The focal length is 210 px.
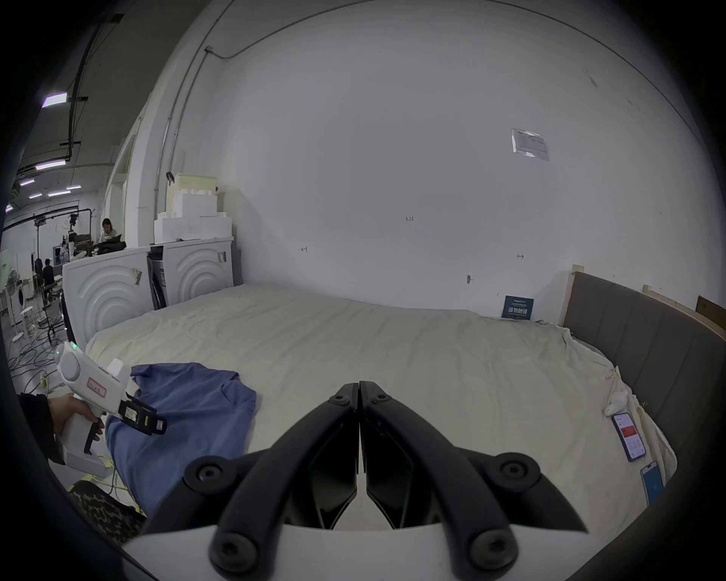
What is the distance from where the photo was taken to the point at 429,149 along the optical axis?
3.083 ft

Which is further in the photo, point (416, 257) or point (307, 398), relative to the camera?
point (416, 257)

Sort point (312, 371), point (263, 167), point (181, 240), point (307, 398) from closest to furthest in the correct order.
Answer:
point (307, 398), point (312, 371), point (181, 240), point (263, 167)

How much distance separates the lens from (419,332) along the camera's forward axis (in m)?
0.795

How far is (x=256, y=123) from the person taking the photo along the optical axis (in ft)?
3.991

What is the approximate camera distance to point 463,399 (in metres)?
0.430

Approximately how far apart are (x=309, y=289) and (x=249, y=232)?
68.0cm

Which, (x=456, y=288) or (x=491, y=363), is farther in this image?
(x=456, y=288)

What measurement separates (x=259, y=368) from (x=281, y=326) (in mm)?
284

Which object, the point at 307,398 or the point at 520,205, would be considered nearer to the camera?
the point at 307,398

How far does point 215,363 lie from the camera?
1.637 feet

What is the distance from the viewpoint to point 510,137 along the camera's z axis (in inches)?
30.19

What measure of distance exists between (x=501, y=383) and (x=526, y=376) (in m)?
0.106

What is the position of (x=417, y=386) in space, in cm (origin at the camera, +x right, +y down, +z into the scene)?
(13.4, 23.5, 48.9)

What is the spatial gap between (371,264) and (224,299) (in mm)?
850

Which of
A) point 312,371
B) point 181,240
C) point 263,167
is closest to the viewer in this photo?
point 312,371

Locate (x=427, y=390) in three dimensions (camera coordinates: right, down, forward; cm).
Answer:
(15.5, 24.0, 47.2)

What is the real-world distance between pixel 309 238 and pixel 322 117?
811 mm

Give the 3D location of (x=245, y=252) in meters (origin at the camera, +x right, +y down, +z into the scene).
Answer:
(-0.916, -0.304, 1.499)

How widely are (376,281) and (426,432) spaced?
1144 mm

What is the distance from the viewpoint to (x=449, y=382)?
1.629 ft

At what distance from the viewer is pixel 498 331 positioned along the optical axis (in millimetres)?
787

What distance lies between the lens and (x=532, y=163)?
76.4cm
